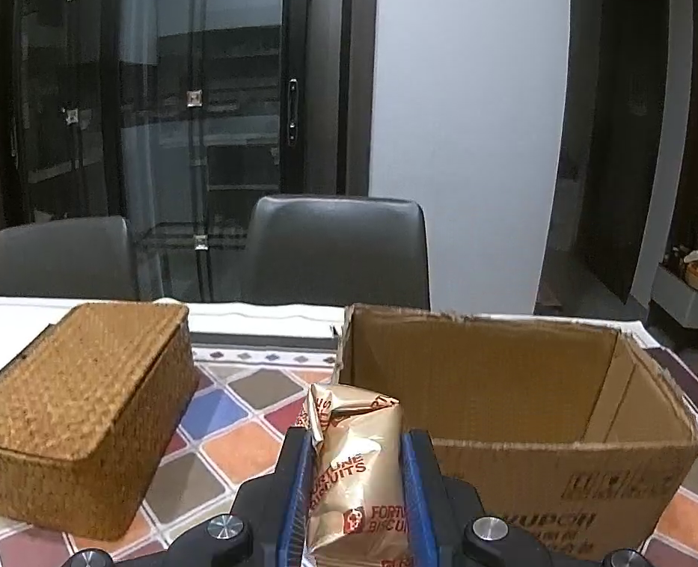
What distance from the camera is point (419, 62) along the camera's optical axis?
124.2 centimetres

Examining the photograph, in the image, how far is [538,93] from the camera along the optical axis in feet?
4.100

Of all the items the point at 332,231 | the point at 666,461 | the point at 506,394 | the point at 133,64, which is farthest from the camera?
the point at 133,64

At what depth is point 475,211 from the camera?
1407mm

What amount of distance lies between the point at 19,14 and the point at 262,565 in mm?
2136

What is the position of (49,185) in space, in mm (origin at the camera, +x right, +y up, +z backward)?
(-1234, 431, -1584)

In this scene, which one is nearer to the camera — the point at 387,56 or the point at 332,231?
the point at 332,231

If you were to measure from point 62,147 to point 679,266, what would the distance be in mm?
2944

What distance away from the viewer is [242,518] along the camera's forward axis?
0.073 meters

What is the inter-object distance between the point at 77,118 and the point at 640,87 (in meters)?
3.148

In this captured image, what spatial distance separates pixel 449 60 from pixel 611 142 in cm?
231.5

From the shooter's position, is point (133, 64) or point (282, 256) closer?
point (282, 256)

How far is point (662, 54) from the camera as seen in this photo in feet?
6.749

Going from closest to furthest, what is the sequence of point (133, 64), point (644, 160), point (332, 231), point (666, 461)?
point (666, 461) < point (332, 231) < point (133, 64) < point (644, 160)

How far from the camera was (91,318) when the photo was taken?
461 millimetres

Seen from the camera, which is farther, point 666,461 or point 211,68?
point 211,68

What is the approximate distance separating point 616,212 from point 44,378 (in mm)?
3337

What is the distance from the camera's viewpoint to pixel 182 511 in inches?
13.22

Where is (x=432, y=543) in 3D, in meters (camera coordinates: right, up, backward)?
(0.015, -0.045, -0.070)

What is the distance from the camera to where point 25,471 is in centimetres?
26.5

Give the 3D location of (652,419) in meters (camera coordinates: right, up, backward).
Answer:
(0.223, -0.094, -0.273)

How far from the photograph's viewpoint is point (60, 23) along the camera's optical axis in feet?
4.297

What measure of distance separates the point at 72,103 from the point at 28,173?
15.27 inches
